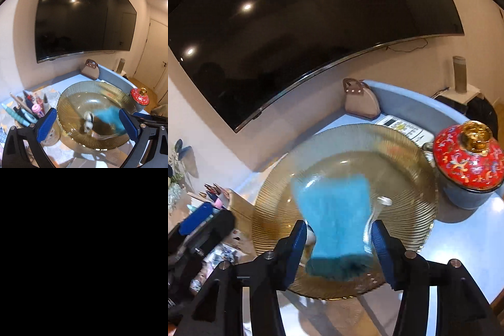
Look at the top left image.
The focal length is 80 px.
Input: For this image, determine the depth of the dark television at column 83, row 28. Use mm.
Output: 273
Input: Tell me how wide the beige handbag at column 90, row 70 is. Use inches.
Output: 3.9
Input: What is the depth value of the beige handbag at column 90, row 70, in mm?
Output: 473
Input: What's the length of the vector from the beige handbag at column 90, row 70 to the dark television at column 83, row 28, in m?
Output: 0.253
